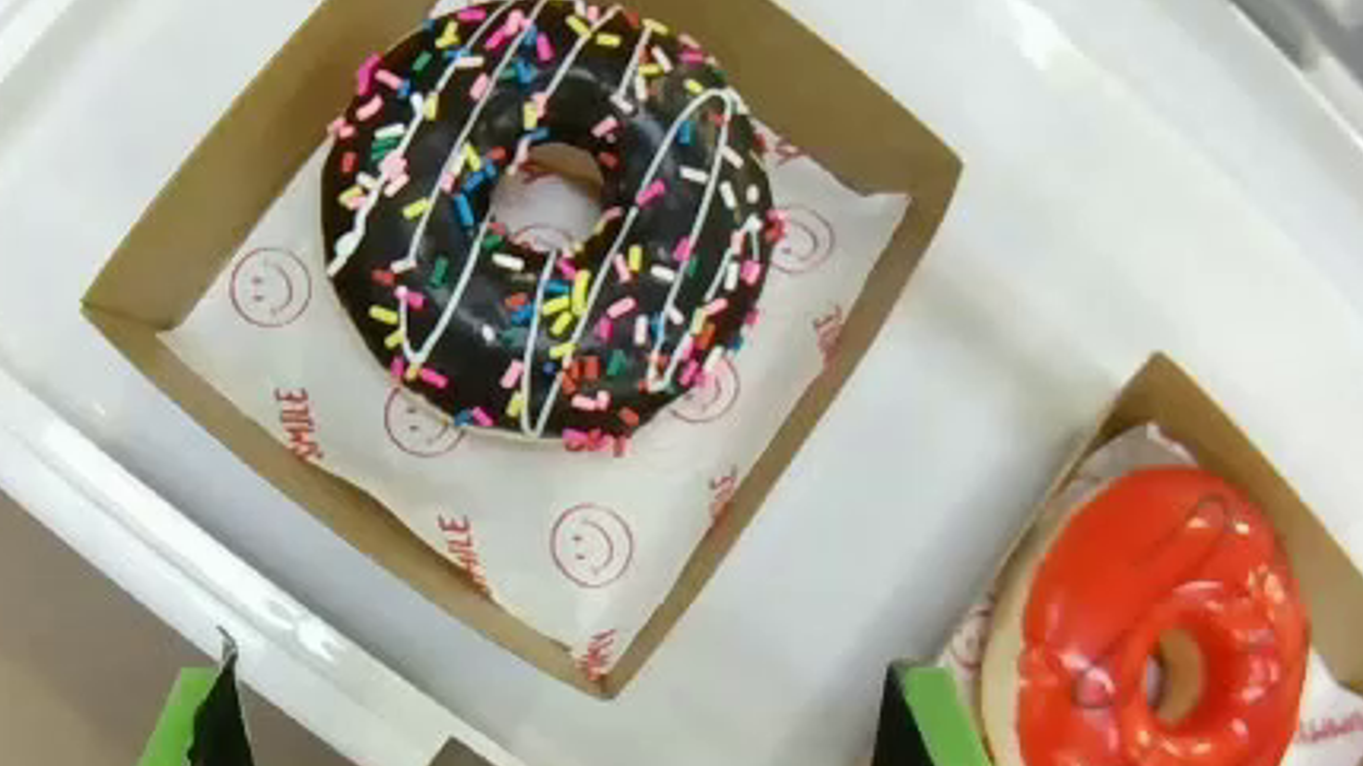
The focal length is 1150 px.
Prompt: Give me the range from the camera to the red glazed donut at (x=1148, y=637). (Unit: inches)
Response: 8.9

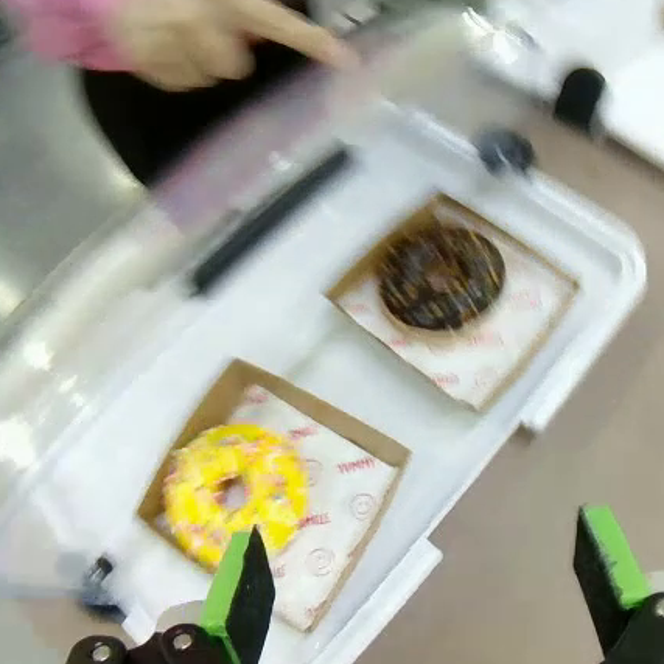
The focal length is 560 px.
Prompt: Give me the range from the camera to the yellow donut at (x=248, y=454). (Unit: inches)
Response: 13.6

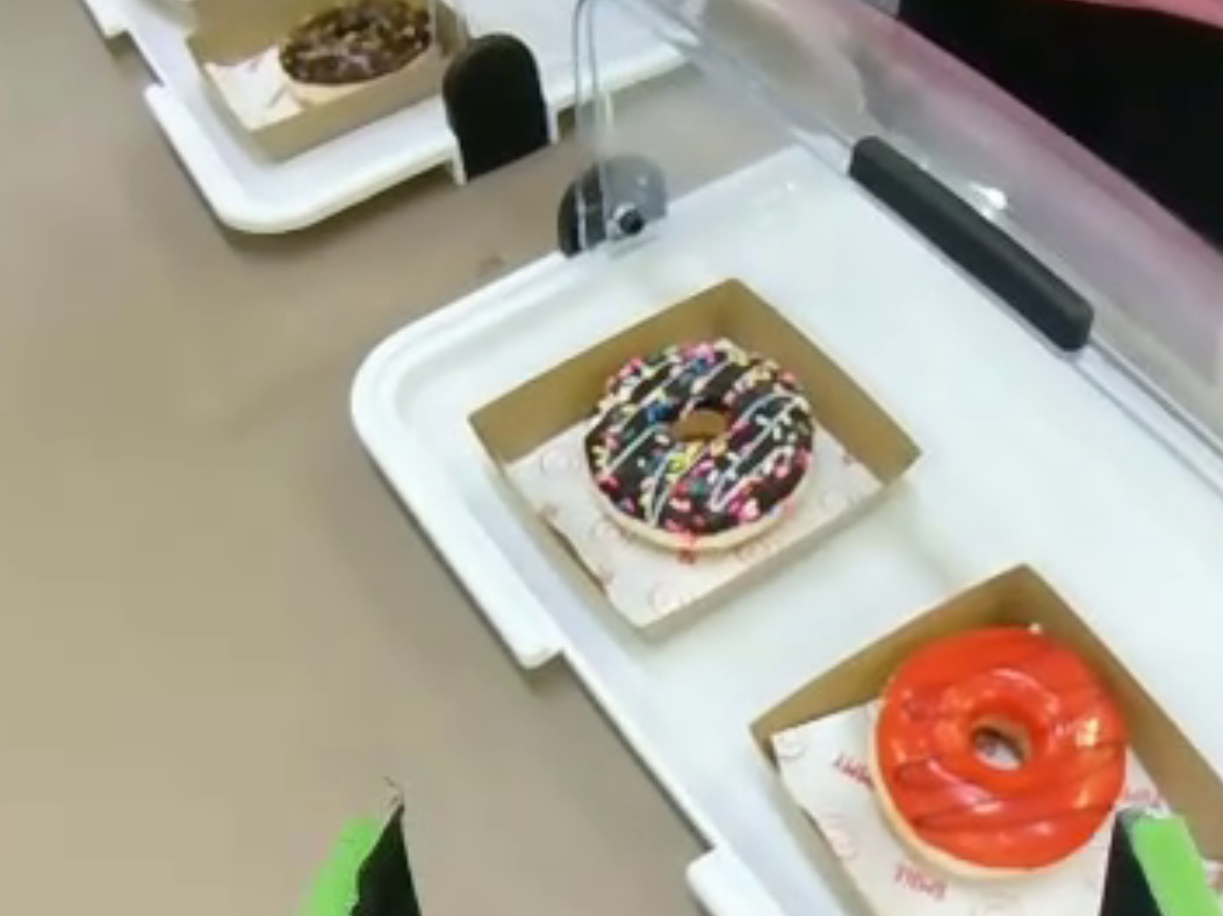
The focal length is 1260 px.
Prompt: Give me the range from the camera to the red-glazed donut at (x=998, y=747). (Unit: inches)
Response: 17.7

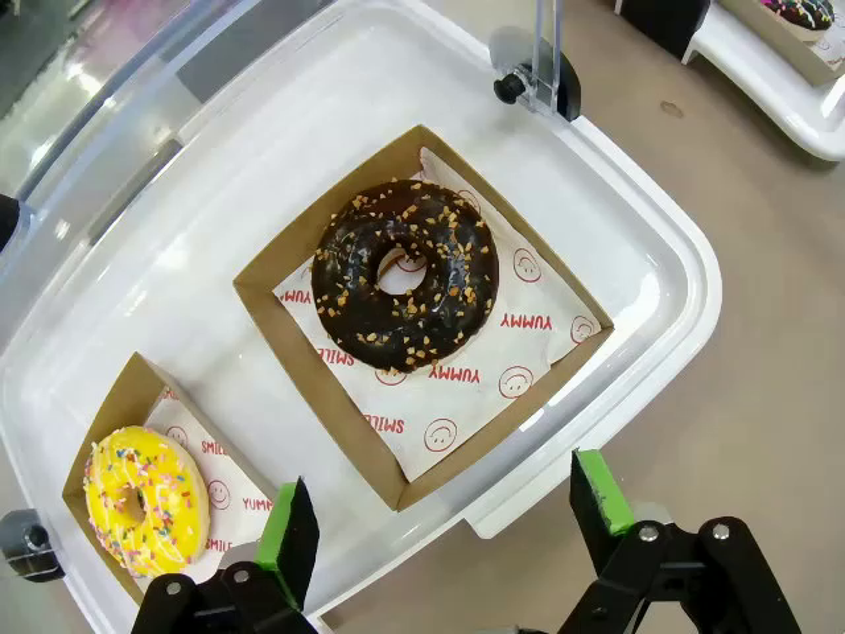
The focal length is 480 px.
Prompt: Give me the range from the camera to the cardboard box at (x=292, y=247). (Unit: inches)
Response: 9.6

